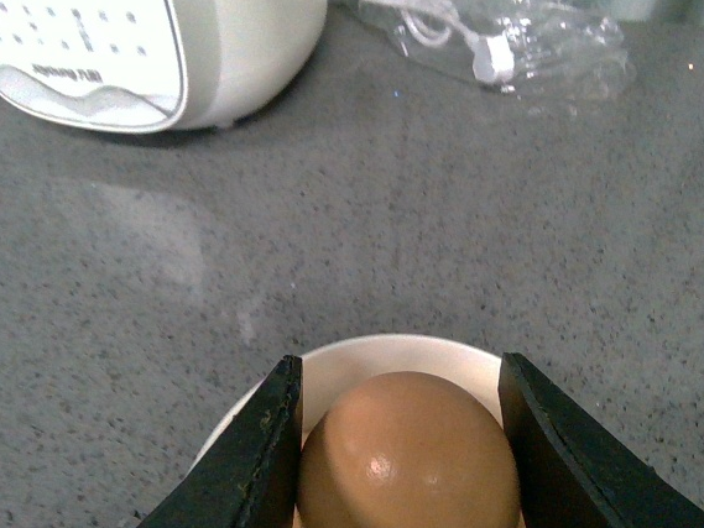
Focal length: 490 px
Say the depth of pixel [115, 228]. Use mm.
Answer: 265 millimeters
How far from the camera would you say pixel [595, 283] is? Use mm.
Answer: 230 millimeters
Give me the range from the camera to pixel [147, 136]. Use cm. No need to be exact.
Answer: 32 centimeters
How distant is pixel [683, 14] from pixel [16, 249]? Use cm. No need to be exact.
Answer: 56 centimeters
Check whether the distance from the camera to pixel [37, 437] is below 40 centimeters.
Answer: yes
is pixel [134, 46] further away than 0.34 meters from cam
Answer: no
